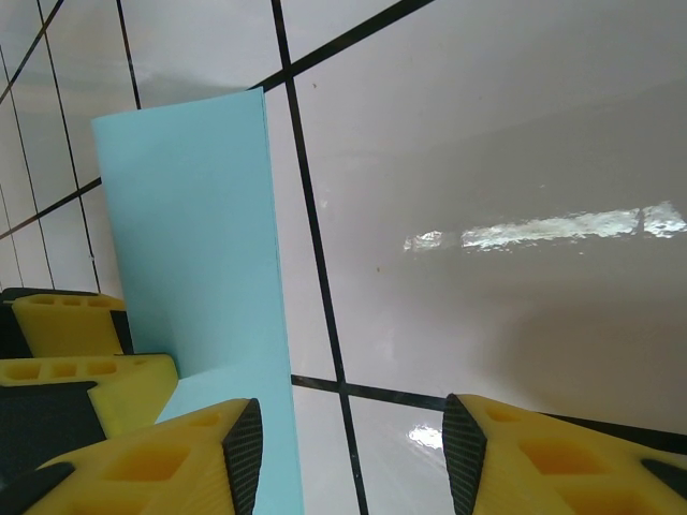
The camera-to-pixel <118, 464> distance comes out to 0.065 m.
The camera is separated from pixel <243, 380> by 0.173 m.
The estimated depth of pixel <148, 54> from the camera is 0.181 m.
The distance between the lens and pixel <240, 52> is 0.142 m.
